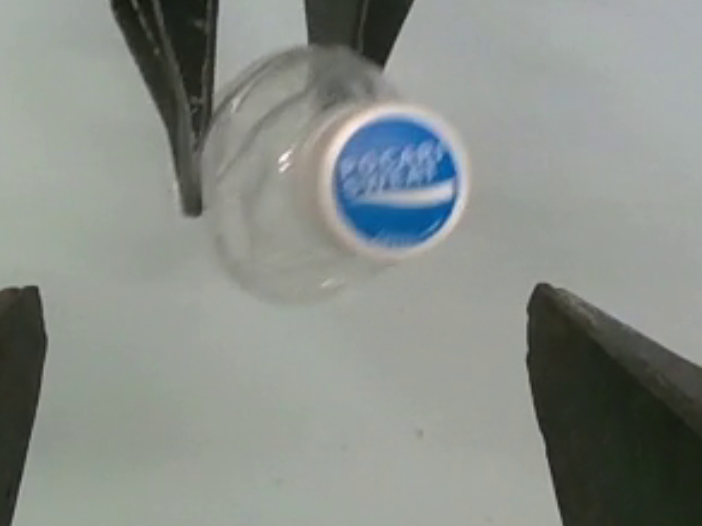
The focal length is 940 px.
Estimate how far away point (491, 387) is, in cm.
51.9
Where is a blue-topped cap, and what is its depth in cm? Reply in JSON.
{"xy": [393, 171], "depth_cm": 17.6}
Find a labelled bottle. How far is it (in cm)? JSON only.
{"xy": [335, 178], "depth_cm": 17.3}
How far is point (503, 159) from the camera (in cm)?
59.2
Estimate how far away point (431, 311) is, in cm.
52.1
